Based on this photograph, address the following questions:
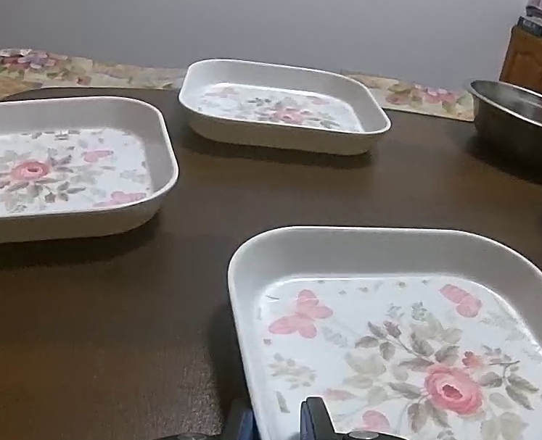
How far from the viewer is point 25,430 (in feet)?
0.469

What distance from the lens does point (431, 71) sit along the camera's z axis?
7.322 feet

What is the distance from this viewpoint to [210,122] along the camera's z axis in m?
0.331

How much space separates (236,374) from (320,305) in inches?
1.89

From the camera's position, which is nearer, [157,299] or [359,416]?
[359,416]

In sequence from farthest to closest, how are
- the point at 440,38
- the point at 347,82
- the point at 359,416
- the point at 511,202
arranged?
the point at 440,38 > the point at 347,82 > the point at 511,202 > the point at 359,416

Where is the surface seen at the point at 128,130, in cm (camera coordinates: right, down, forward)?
(-9.0, -5.8, 33.3)

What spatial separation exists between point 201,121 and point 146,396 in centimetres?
21.0

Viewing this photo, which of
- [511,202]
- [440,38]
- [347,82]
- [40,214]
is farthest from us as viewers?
[440,38]

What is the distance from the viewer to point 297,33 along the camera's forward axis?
2093mm

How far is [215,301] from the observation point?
0.209 m

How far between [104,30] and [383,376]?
2.086 meters

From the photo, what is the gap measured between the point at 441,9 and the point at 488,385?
2.228m

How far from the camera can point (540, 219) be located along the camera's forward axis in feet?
1.073

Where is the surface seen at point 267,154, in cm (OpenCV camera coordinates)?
(-0.2, -4.2, 34.2)

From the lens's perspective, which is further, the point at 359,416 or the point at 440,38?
the point at 440,38

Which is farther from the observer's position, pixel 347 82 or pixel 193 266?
pixel 347 82

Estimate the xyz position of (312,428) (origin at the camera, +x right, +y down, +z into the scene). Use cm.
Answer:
(1.0, 4.8, 11.8)

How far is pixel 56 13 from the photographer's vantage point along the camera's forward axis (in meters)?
1.905

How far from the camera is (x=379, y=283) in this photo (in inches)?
8.89

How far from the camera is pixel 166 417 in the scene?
0.513 feet

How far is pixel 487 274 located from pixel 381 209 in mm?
81

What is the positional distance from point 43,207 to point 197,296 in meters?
0.098
